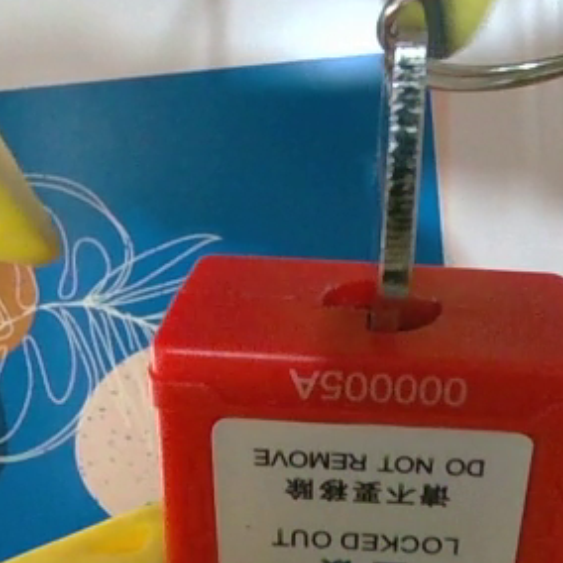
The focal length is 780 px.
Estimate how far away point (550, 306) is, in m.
0.074
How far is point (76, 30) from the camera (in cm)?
63.7
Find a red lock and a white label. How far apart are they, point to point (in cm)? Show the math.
Red lock: pixel (377, 488), depth ≈ 6.8 cm
White label: pixel (367, 542), depth ≈ 7.0 cm
Gap in the image plane ≈ 0.6 cm
Depth gap = 7.0 − 6.8 = 0.2 cm
Total distance = √(gap in the image plane² + depth gap²) = √(0.6² + 0.2²) = 0.6 cm
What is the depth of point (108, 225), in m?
0.639
